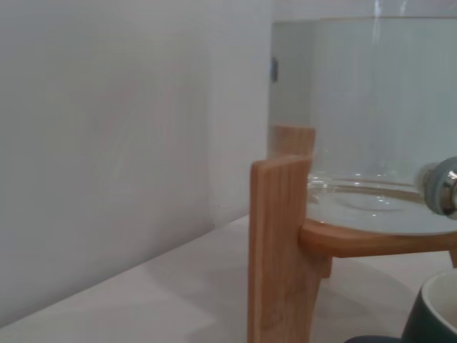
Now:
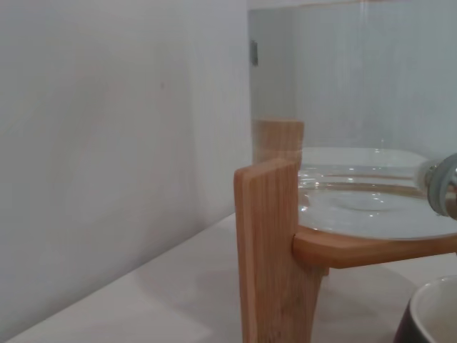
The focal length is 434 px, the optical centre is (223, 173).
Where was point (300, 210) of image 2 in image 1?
[309, 205]
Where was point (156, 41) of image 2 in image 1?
[180, 49]
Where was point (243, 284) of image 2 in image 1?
[252, 267]
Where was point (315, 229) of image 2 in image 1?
[321, 222]
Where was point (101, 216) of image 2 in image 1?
[118, 208]
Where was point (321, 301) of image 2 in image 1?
[322, 300]
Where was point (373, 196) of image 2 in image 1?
[377, 198]
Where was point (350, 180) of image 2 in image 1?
[357, 184]
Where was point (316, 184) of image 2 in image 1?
[324, 185]
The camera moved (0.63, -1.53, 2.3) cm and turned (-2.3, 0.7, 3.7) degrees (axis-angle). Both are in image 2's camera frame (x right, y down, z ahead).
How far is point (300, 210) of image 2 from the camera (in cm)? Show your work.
In image 1: (309, 205)
Lens distortion: small
Without the rotation = (309, 205) rotated by (2.3, -0.7, -3.7) degrees = (305, 182)
Parallax in y = 182 − 210 = -28 px
Pixels from centre = 182 − 173 = 9 px
Depth = (focal length × move down − pixels from centre × move ahead) ÷ parallax = (434 × (-1.53) − 9 × 2.3) ÷ (-28) = (-664.02 − 20.7) ÷ (-28) = -684.72 ÷ (-28) = 24.5 cm
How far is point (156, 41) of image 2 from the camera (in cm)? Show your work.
In image 1: (180, 49)
Lens distortion: small
Without the rotation = (180, 49) rotated by (2.3, -0.7, -3.7) degrees = (165, 33)
Parallax in x = 165 − 156 = 9 px, too small to triangulate
Estimated depth ≈ 39.2 cm
